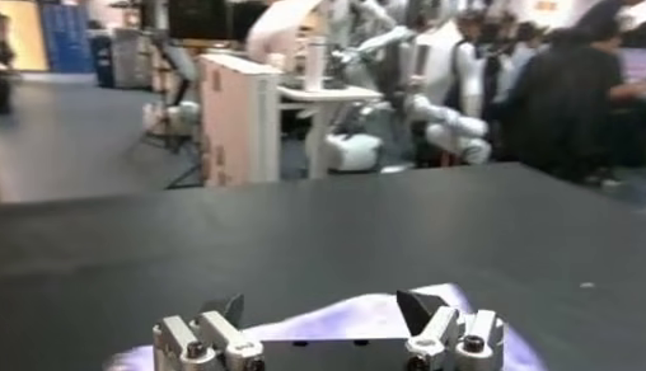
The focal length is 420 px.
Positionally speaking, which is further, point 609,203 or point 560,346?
point 609,203

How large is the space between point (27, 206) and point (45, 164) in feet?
10.06

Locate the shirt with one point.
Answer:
(343, 320)

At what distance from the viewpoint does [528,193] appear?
69.7cm

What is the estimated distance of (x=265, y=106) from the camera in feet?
4.73

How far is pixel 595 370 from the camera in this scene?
0.34 meters

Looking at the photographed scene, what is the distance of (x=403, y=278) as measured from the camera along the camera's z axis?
1.467 ft

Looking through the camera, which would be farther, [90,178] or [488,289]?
[90,178]

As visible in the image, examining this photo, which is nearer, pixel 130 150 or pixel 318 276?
pixel 318 276

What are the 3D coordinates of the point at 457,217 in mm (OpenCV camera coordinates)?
(189, 46, 595)

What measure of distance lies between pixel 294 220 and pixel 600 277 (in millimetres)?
363

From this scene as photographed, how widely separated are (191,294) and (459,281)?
0.28m

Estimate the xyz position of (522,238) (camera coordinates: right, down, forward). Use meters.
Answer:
(0.258, 0.069, 0.548)

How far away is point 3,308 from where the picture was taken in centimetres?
36.2

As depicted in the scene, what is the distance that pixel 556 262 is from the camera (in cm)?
49.8

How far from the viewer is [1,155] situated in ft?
10.51

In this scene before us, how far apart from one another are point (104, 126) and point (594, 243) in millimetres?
4374

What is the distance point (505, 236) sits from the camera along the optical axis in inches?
21.64
